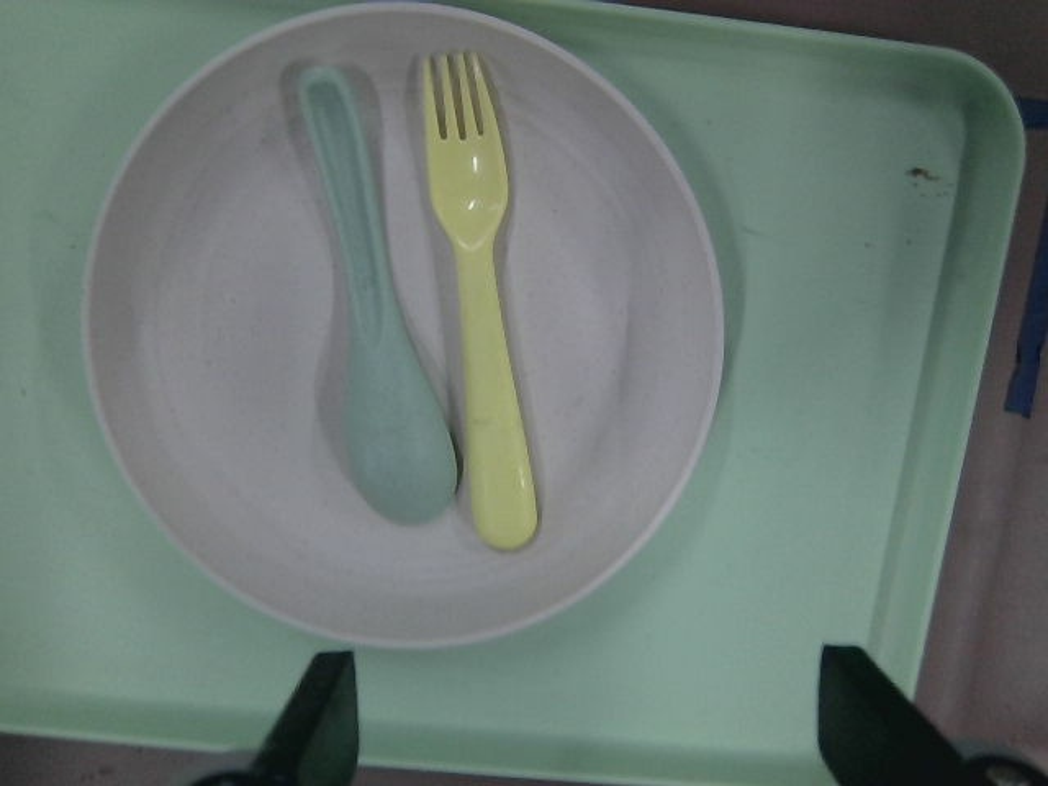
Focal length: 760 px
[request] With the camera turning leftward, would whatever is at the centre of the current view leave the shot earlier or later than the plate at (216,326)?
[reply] earlier
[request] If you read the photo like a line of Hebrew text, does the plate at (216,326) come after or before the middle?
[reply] after
